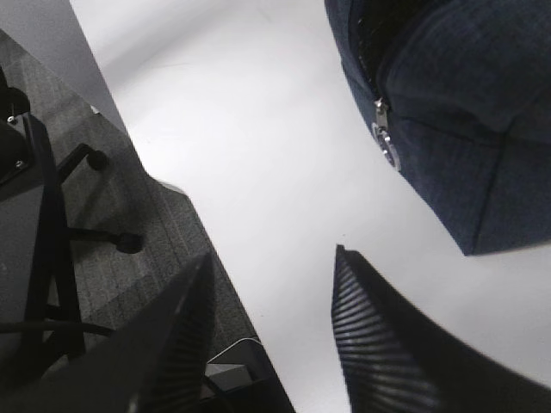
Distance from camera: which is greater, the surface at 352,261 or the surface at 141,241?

the surface at 141,241

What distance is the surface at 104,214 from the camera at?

144.9 centimetres

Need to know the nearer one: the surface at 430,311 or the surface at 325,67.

the surface at 430,311

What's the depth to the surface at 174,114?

41.5 centimetres

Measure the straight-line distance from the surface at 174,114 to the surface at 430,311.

29.0 centimetres

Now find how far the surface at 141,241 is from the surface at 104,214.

21.5 centimetres

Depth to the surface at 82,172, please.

159.2 centimetres

